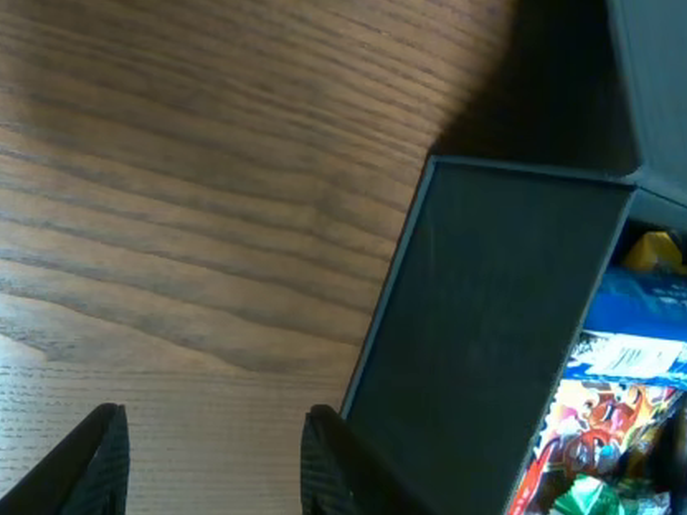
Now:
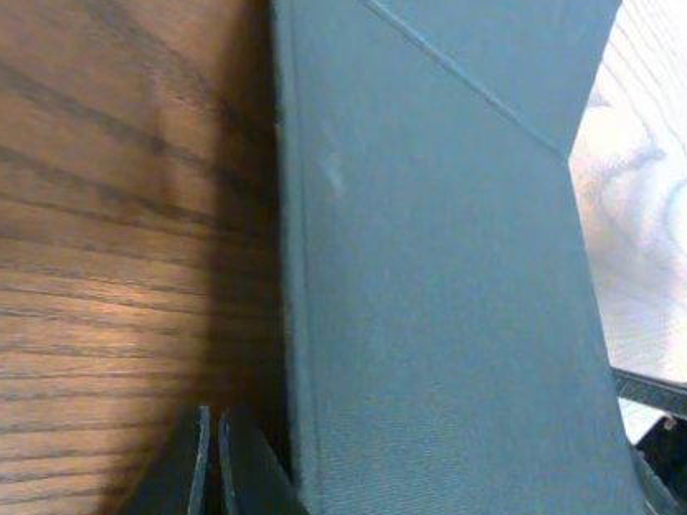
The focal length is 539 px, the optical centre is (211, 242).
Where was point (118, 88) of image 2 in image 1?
out of view
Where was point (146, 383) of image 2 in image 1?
[472, 45]
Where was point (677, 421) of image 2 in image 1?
out of view
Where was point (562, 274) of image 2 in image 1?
out of view
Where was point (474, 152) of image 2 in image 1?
out of view
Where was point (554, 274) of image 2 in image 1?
out of view
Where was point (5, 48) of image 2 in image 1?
out of view
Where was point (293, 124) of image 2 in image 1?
out of view
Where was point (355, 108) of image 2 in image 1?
out of view
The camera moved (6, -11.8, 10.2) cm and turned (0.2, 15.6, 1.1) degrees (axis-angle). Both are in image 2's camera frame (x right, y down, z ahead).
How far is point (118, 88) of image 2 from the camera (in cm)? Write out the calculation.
In image 1: out of view, so can't triangulate
Estimated depth ≈ 11.6 cm
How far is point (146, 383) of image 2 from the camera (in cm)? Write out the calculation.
In image 1: (472, 45)
Lens distortion: small
Corrected for the turn = (472, 45) rotated by (-0.2, -15.6, -1.1) degrees = (305, 60)
Disparity in y = 60 - 383 = -323 px
Pixels from centre = 60 - 242 = -182 px
Depth = (focal length × move down - pixels from centre × move ahead) / disparity = (539 × (-11.8) - (-182) × 10.2) / (-323) = (-6360.2 - (-1856.4)) / (-323) = -4503.8 / (-323) = 13.9 cm
